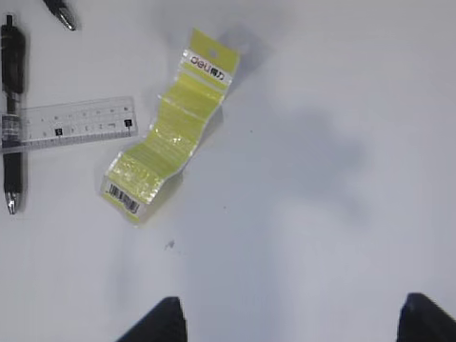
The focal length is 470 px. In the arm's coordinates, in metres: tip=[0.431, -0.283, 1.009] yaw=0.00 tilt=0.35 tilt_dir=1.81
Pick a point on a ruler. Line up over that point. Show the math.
Ruler: pixel (78, 123)
Where the gripper would land: (308, 217)
Gap right in the picture ≈ -0.171 m
Gap up in the picture ≈ 0.069 m
Picture right, in the arm's axes = (cos(yaw), sin(yaw)) = (cos(0.00), sin(0.00)) = (1.000, 0.000)
Picture up, in the arm's axes = (-sin(yaw), cos(yaw)) = (0.000, 1.000)
Move = gap right * picture right + gap up * picture up = -0.171 * (1.000, 0.000) + 0.069 * (0.000, 1.000) = (-0.171, 0.069) m
Goal = tip + move = (0.431, -0.283) + (-0.171, 0.069) = (0.260, -0.214) m
Length of the move = sqrt((-0.171)^2 + 0.069^2) = 0.184 m
Lined up to begin with (within 0.02 m)? 0.184 >= 0.02, so no
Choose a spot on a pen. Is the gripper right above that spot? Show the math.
Pen: pixel (12, 40)
Where the gripper would land: (308, 217)
Gap right in the picture ≈ -0.217 m
Gap up in the picture ≈ 0.129 m
Picture right, in the arm's axes = (cos(yaw), sin(yaw)) = (cos(0.00), sin(0.00)) = (1.000, 0.000)
Picture up, in the arm's axes = (-sin(yaw), cos(yaw)) = (0.000, 1.000)
Move = gap right * picture right + gap up * picture up = -0.217 * (1.000, 0.000) + 0.129 * (0.000, 1.000) = (-0.217, 0.129) m
Goal = tip + move = (0.431, -0.283) + (-0.217, 0.129) = (0.214, -0.154) m
Length of the move = sqrt((-0.217)^2 + 0.129^2) = 0.252 m
Lined up (within 0.02 m)? 0.252 >= 0.02, so no
